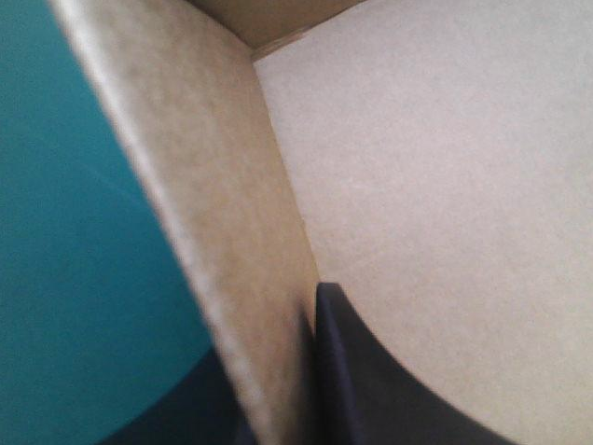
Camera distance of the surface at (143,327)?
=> The estimated depth of the surface at (143,327) from the camera is 8in.
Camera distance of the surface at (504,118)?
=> The estimated depth of the surface at (504,118) from the camera is 7in.
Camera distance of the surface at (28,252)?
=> The estimated depth of the surface at (28,252) from the camera is 9in.
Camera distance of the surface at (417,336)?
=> The estimated depth of the surface at (417,336) from the camera is 8in.
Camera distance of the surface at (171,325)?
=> The estimated depth of the surface at (171,325) from the camera is 8in.
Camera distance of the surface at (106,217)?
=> The estimated depth of the surface at (106,217) from the camera is 8in.
